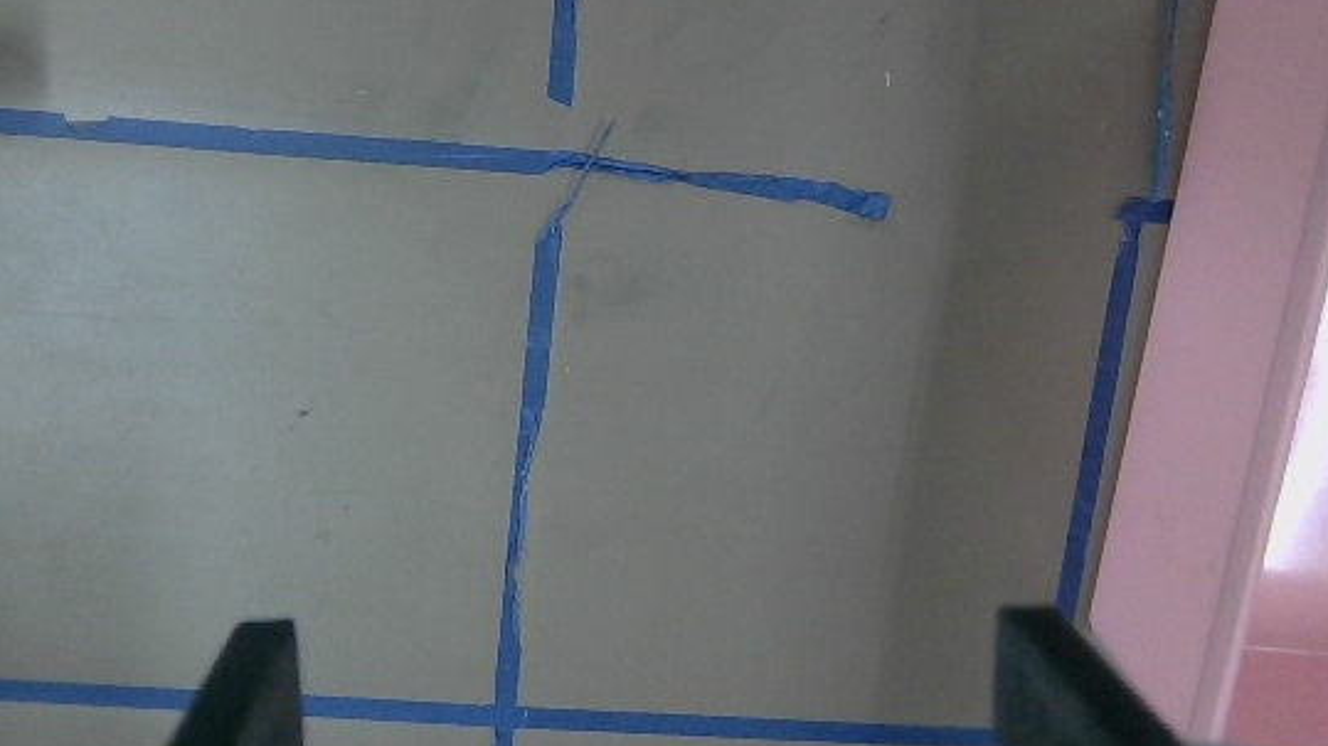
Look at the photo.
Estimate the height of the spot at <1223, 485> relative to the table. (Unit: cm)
7.5 cm

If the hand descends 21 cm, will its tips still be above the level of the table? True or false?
true

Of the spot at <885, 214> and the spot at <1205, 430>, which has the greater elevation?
the spot at <1205, 430>

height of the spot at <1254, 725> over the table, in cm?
1.5 cm

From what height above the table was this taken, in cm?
44.4 cm

